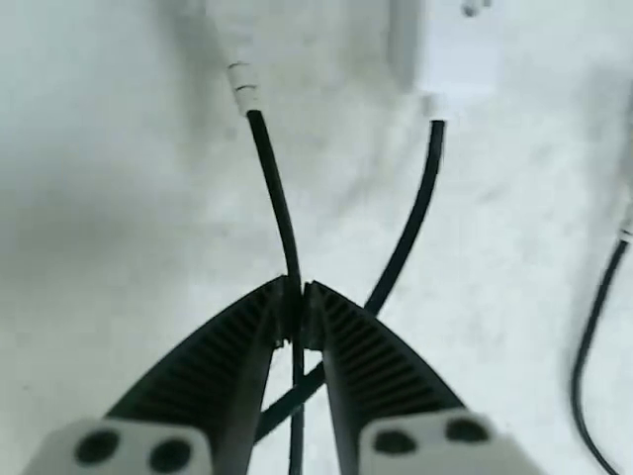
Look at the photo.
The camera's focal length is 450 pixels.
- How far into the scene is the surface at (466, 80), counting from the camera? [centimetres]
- 15 cm
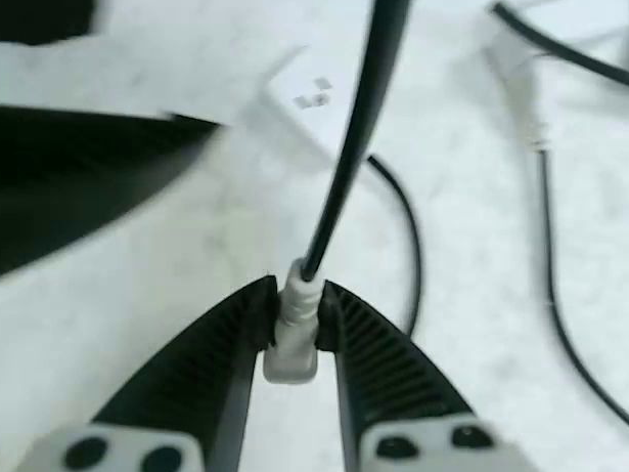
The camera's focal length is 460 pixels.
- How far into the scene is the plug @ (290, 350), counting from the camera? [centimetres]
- 13 cm
